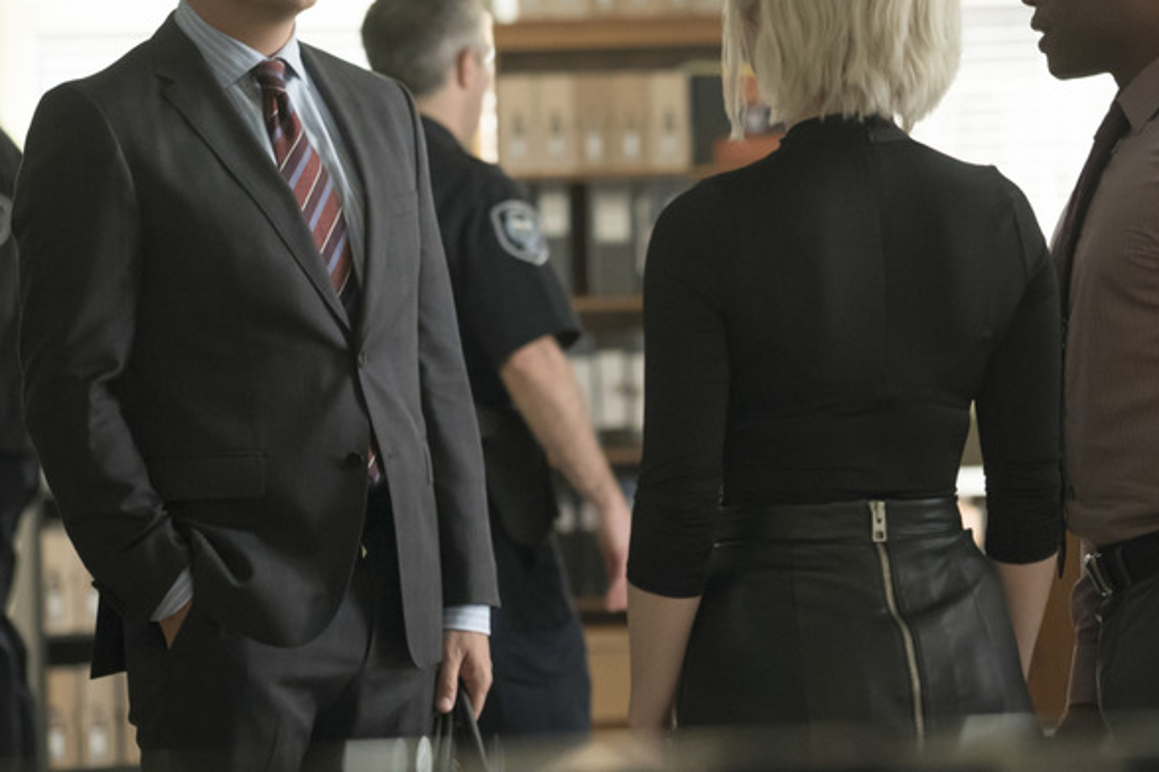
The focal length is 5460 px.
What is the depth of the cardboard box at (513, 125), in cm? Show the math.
Endpoints: (515, 74), (519, 176)
Real size ≈ 29.3 cm
Apparent size = √((519 − 515)² + (176 − 74)²) = 102 px
Depth = focal length × real size / apparent size = 5460 × 29.3 / 102 = 1568.4 cm
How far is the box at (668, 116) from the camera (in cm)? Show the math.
Endpoints: (668, 72), (668, 173)
Real size ≈ 27.8 cm
Apparent size = 173 − 72 = 101 px
Depth = focal length × real size / apparent size = 5460 × 27.8 / 101 = 1502.9 cm
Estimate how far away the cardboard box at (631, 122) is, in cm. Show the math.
Endpoints: (628, 73), (628, 173)
Real size ≈ 28.8 cm
Apparent size = 173 − 73 = 100 px
Depth = focal length × real size / apparent size = 5460 × 28.8 / 100 = 1572.5 cm
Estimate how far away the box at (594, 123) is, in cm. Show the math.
Endpoints: (593, 73), (597, 172)
Real size ≈ 27.1 cm
Apparent size = √((597 − 593)² + (172 − 73)²) = 99 px
Depth = focal length × real size / apparent size = 5460 × 27.1 / 99 = 1494.6 cm
